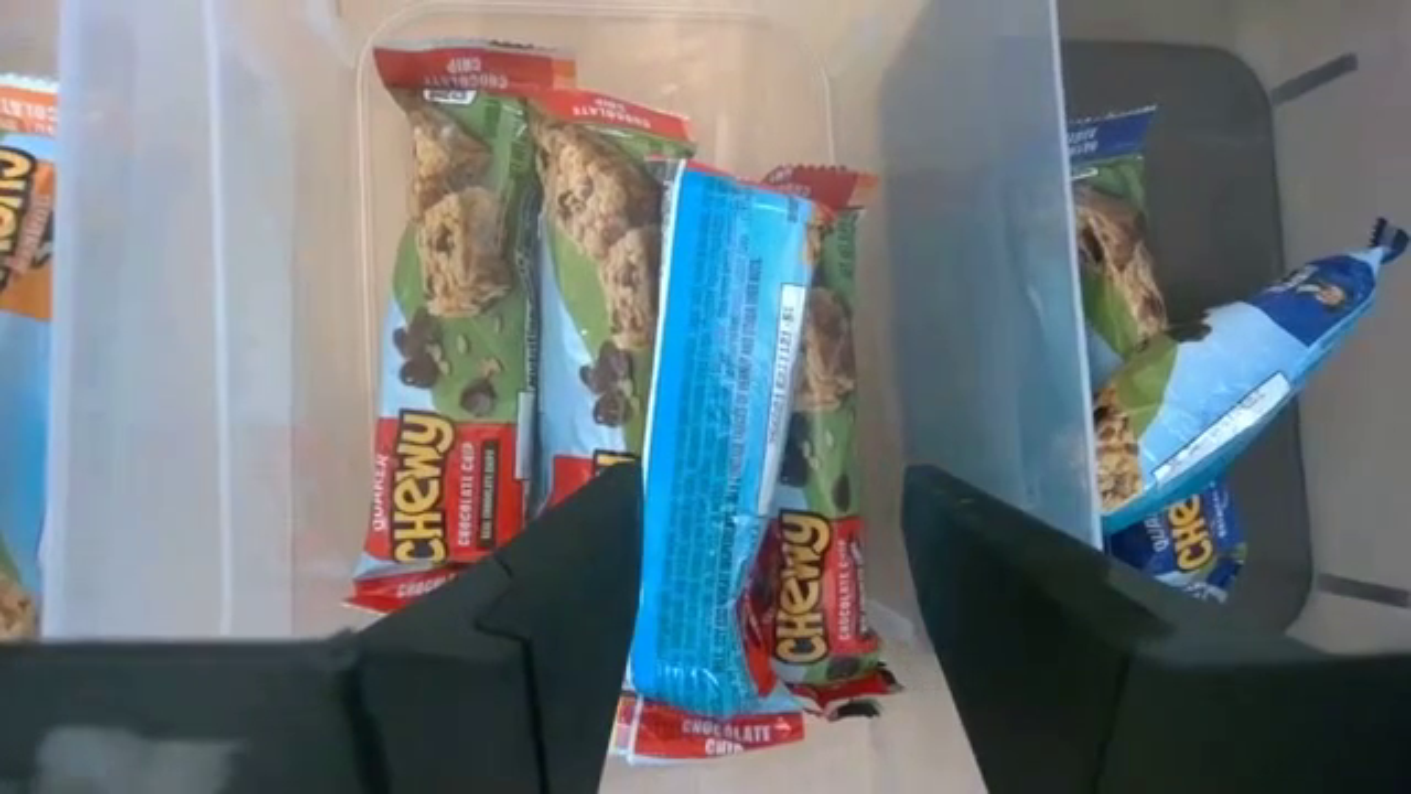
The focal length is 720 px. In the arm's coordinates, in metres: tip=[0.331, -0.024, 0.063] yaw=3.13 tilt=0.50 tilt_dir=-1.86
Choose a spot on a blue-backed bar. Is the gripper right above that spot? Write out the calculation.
Blue-backed bar: pixel (717, 442)
Where the gripper would land: (732, 512)
Offset right in the image ≈ -0.002 m
Offset up in the image ≈ 0.013 m
Image right, in the arm's axes = (cos(yaw), sin(yaw)) = (cos(3.13), sin(3.13)) = (-1.000, 0.012)
Image up, in the arm's axes = (-sin(yaw), cos(yaw)) = (-0.012, -1.000)
Move = offset right × image right + offset up × image up = -0.002 × (-1.000, 0.012) + 0.013 × (-0.012, -1.000) = (0.002, -0.013) m
Goal = tip + move = (0.331, -0.024) + (0.002, -0.013) = (0.333, -0.037) m
Distance to move = √(0.002² + (-0.013)²) = 0.013 m
Lined up (within 0.02 m)? 0.013 < 0.02, so yes
